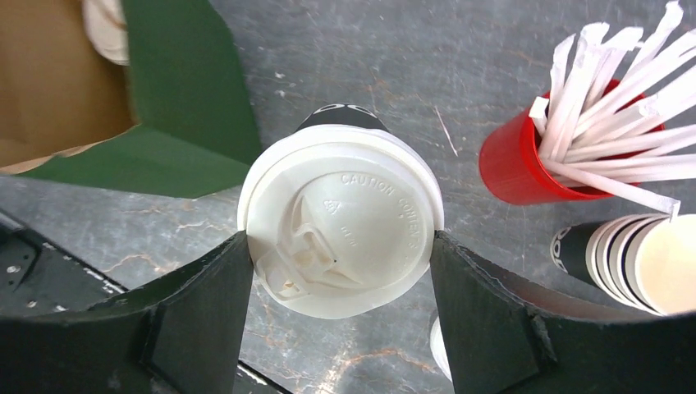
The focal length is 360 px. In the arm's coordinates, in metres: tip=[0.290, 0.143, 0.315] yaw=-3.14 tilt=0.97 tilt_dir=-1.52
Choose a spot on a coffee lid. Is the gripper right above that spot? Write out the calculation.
Coffee lid: at (339, 217)
Going straight down, the gripper lands at: (342, 238)
Error right in the picture ≈ 0.000 m
Error up in the picture ≈ 0.009 m
Picture right, in the arm's axes = (cos(yaw), sin(yaw)) = (cos(-3.14), sin(-3.14)) = (-1.000, -0.002)
Picture up, in the arm's axes = (-sin(yaw), cos(yaw)) = (0.002, -1.000)
Move = error right · picture right + error up · picture up = 0.000 · (-1.000, -0.002) + 0.009 · (0.002, -1.000) = (0.000, -0.009) m
Goal = tip + move = (0.290, 0.143) + (0.000, -0.009) = (0.290, 0.134) m
Length of the move = √(0.000² + (-0.009)²) = 0.009 m
Lined up (within 0.02 m)? 0.009 < 0.02, so yes
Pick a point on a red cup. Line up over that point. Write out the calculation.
Red cup: at (518, 180)
Going straight down, the gripper lands at: (342, 238)
Error right in the picture ≈ 0.158 m
Error up in the picture ≈ 0.052 m
Picture right, in the arm's axes = (cos(yaw), sin(yaw)) = (cos(-3.14), sin(-3.14)) = (-1.000, -0.002)
Picture up, in the arm's axes = (-sin(yaw), cos(yaw)) = (0.002, -1.000)
Move = error right · picture right + error up · picture up = 0.158 · (-1.000, -0.002) + 0.052 · (0.002, -1.000) = (-0.158, -0.052) m
Goal = tip + move = (0.290, 0.143) + (-0.158, -0.052) = (0.132, 0.091) m
Length of the move = √((-0.158)² + (-0.052)²) = 0.166 m
Lined up to begin with (within 0.02 m)? 0.166 ≥ 0.02, so no
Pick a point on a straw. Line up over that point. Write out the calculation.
Straw: at (636, 194)
Going straight down, the gripper lands at: (342, 238)
Error right in the picture ≈ 0.213 m
Error up in the picture ≈ 0.030 m
Picture right, in the arm's axes = (cos(yaw), sin(yaw)) = (cos(-3.14), sin(-3.14)) = (-1.000, -0.002)
Picture up, in the arm's axes = (-sin(yaw), cos(yaw)) = (0.002, -1.000)
Move = error right · picture right + error up · picture up = 0.213 · (-1.000, -0.002) + 0.030 · (0.002, -1.000) = (-0.213, -0.030) m
Goal = tip + move = (0.290, 0.143) + (-0.213, -0.030) = (0.077, 0.113) m
Length of the move = √((-0.213)² + (-0.030)²) = 0.215 m
Lined up to begin with (within 0.02 m)? 0.215 ≥ 0.02, so no
